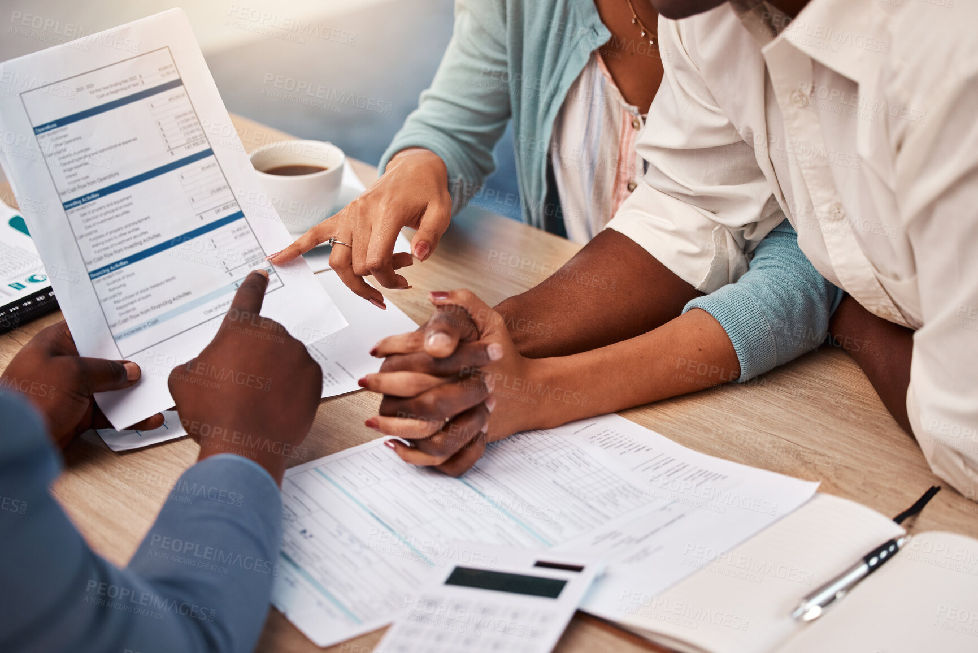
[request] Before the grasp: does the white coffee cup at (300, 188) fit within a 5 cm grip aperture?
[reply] no
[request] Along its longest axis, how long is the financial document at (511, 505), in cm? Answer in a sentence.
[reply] The overall length of the financial document at (511, 505) works out to 30.7 cm.
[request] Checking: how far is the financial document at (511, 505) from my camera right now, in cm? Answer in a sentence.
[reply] From the lens, the financial document at (511, 505) is about 54.0 cm away.
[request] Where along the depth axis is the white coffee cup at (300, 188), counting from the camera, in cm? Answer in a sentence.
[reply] In this image, the depth of the white coffee cup at (300, 188) is roughly 76.5 cm.
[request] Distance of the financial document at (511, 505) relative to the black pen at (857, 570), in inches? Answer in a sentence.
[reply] The distance separating the black pen at (857, 570) and the financial document at (511, 505) is roughly 7.5 in.
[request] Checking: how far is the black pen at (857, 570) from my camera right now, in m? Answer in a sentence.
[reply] The depth of the black pen at (857, 570) is 0.493 m.
